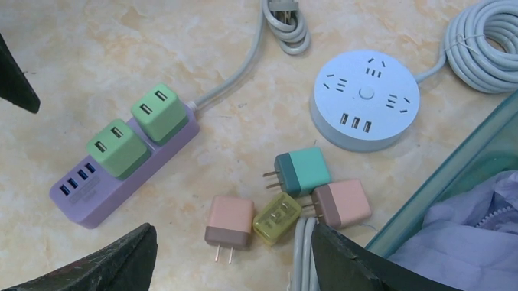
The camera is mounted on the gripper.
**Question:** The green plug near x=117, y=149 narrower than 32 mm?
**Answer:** No

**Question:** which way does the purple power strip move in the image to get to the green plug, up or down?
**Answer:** up

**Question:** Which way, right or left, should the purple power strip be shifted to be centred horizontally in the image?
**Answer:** right

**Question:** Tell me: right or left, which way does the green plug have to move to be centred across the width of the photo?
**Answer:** right

